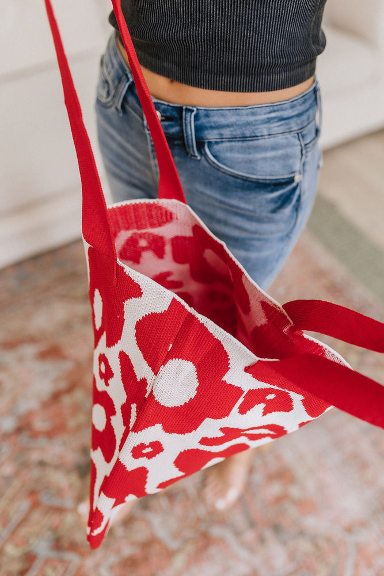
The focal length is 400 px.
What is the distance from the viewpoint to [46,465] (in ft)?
2.99

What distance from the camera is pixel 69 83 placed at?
1.18ft

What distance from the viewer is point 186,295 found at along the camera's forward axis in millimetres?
523

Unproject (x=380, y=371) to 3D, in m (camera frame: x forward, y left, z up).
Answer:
(1.04, -0.49, -0.22)

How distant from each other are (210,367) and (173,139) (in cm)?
29

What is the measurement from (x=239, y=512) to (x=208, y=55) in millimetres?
850

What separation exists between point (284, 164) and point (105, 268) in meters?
0.26

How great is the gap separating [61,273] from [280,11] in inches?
41.1

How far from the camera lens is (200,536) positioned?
823 mm

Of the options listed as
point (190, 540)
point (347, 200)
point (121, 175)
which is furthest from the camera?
point (347, 200)

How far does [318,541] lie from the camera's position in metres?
0.81

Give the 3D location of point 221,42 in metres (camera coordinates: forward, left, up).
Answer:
(0.42, -0.03, 0.26)

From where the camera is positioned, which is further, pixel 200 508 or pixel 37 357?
pixel 37 357

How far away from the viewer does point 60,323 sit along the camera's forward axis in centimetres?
115

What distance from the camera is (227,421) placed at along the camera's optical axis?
0.37 metres

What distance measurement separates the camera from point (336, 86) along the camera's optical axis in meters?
1.38

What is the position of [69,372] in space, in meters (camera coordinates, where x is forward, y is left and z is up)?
(1.05, 0.32, -0.22)

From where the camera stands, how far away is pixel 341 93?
143 cm

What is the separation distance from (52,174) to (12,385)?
0.65 m

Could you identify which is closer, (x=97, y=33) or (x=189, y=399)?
(x=189, y=399)

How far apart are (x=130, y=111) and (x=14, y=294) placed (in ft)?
2.94

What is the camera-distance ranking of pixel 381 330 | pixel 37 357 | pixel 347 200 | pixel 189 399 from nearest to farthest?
pixel 381 330, pixel 189 399, pixel 37 357, pixel 347 200

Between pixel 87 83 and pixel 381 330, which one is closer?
pixel 381 330
